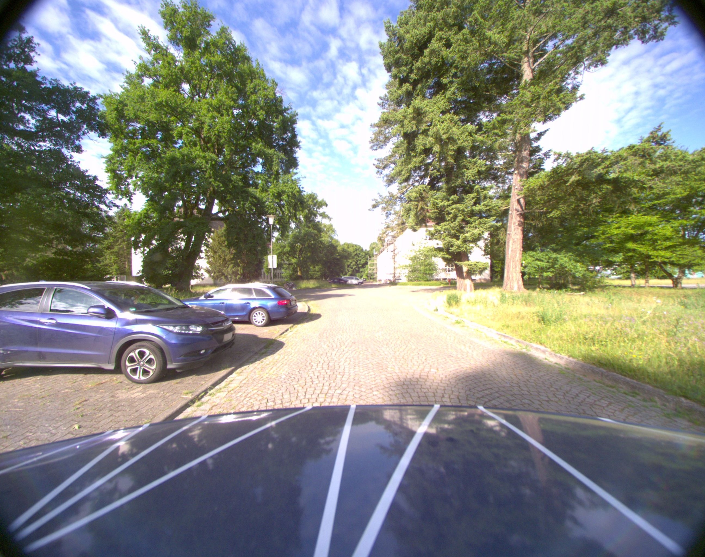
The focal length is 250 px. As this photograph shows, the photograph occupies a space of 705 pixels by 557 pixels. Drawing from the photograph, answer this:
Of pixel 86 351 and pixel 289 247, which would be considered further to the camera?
pixel 289 247

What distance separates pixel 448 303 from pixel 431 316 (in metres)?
1.30

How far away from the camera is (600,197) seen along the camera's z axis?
1153 centimetres

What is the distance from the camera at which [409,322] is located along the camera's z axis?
939 centimetres

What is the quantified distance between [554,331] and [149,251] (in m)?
27.8

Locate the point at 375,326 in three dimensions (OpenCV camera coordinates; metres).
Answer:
(0.75, 1.60, 8.69)

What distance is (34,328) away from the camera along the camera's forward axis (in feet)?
12.2

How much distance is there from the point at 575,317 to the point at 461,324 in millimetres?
3233

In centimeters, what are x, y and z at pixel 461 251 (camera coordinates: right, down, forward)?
(657, -179, 1511)

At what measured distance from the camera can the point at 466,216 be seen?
14.6m

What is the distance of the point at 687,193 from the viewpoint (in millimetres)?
16891

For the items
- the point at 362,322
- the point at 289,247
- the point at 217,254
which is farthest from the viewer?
the point at 289,247

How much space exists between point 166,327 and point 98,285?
27710 millimetres

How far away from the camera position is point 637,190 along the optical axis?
11876mm

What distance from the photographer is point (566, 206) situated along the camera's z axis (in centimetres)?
1196

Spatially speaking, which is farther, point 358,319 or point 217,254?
point 217,254

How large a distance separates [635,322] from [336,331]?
794 centimetres

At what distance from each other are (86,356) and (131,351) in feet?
2.17

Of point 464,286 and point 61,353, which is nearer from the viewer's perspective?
point 61,353

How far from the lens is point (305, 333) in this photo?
26.2 feet

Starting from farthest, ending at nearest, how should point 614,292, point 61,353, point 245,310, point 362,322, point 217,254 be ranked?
1. point 217,254
2. point 614,292
3. point 362,322
4. point 245,310
5. point 61,353

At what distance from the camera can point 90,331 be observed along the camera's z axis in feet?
12.3

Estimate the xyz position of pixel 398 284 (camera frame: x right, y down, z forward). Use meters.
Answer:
(8.32, 0.54, 46.12)
